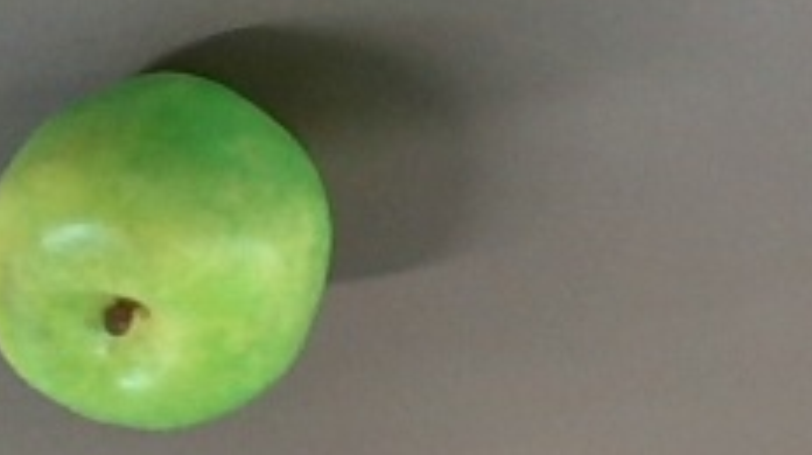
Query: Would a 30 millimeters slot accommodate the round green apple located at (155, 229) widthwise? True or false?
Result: false
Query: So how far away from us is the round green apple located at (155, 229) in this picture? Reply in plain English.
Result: The round green apple located at (155, 229) appears at a camera distance of 0.293 meters.
